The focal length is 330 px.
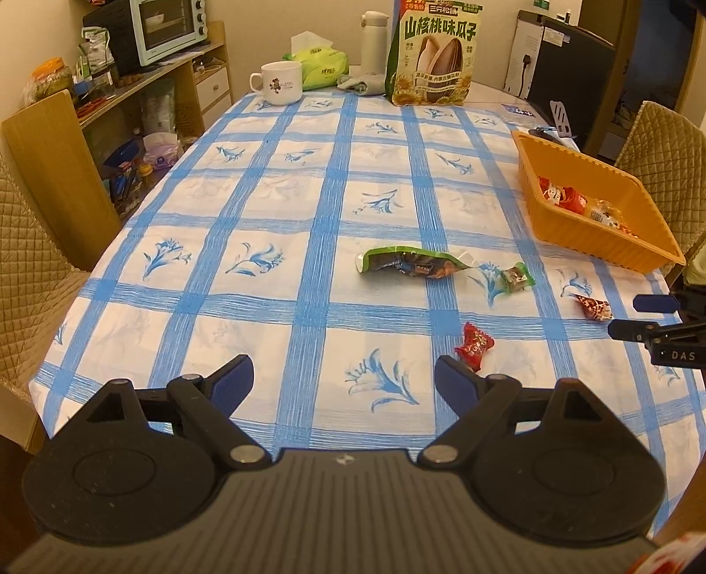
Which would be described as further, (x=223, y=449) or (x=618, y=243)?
(x=618, y=243)

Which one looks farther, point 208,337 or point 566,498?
point 208,337

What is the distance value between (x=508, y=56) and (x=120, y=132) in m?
1.657

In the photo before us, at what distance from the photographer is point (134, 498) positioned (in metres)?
0.040

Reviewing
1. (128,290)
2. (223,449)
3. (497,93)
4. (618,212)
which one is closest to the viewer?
(223,449)

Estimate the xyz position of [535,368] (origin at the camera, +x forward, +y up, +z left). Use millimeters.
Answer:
(252, -80, -171)

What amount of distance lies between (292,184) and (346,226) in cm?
10.7

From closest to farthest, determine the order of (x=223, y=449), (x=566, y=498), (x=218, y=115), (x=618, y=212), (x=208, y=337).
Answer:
(x=566, y=498) < (x=223, y=449) < (x=208, y=337) < (x=618, y=212) < (x=218, y=115)

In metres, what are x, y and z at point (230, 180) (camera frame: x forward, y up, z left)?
(0.423, 0.137, 0.157)

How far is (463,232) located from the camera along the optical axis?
1.186 feet

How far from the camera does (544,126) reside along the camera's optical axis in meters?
0.584

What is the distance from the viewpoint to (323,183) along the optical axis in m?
0.416

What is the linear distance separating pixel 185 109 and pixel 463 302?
127.5 centimetres

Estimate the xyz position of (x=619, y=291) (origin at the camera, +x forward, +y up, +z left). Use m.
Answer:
(0.311, -0.016, -0.350)

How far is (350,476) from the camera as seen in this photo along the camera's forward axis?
2.13 inches

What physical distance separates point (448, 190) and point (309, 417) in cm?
33.3

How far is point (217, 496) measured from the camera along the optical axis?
4.6 centimetres

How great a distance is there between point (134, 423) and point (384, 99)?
72.8cm

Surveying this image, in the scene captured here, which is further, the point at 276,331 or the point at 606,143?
the point at 606,143

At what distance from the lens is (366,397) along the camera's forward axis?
0.240 m

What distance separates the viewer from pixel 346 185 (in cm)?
41.5

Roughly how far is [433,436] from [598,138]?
3170 mm

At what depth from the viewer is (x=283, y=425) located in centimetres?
22.3
